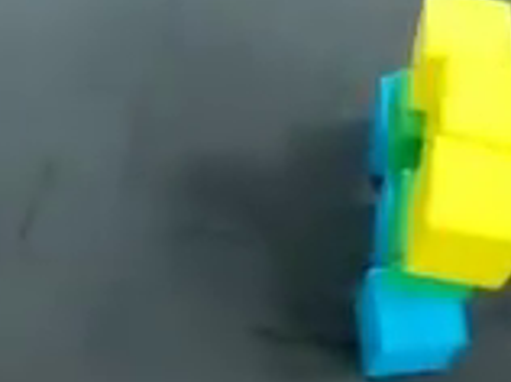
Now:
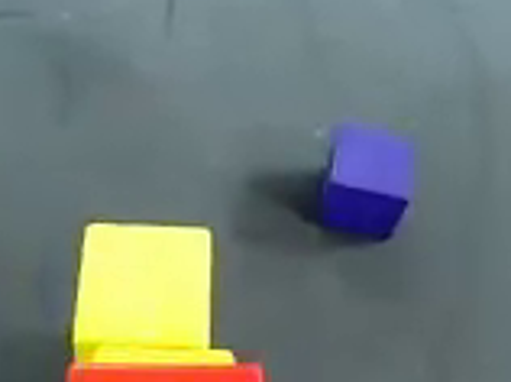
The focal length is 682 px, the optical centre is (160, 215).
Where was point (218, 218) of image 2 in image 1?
hidden
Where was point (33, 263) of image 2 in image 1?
[321, 76]
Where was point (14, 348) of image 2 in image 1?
[307, 134]
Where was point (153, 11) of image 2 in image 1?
out of view
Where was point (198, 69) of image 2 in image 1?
out of view
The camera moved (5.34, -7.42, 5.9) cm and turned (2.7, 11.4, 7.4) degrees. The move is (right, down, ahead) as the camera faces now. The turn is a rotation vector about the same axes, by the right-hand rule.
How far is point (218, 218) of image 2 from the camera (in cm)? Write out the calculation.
Same point in image 1: hidden, so can't triangulate
Depth ≈ 27.0 cm
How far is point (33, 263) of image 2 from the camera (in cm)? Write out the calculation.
Same point in image 1: (321, 76)
Lens distortion: too large to triangulate
Depth ≈ 26.0 cm
